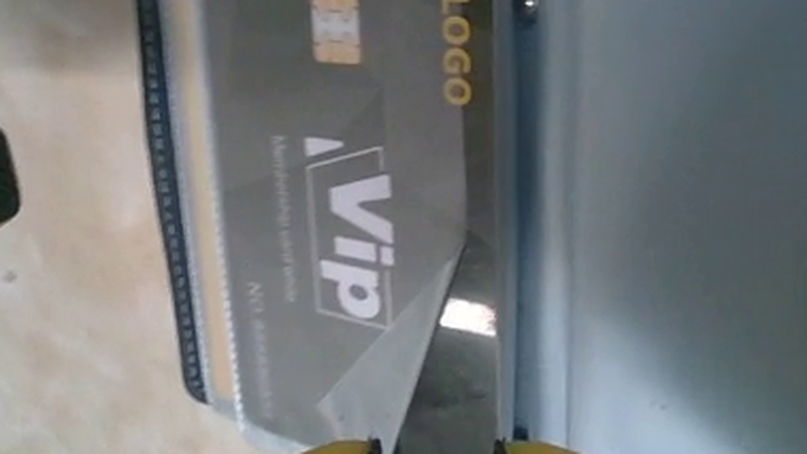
Which way should I slide the crop box to centre the card holder at (797, 133), right or left? -> right
If the VIP-marked credit card at (352, 82) rested centered on top of the dark credit card marked LOGO, would it hide the dark credit card marked LOGO from a camera looking straight down? -> yes
Is the card holder at (797, 133) closer to the image's left edge than to its right edge? -> no
Which of the VIP-marked credit card at (352, 82) or the dark credit card marked LOGO could be photographed in full against the smaller backdrop? -> the dark credit card marked LOGO
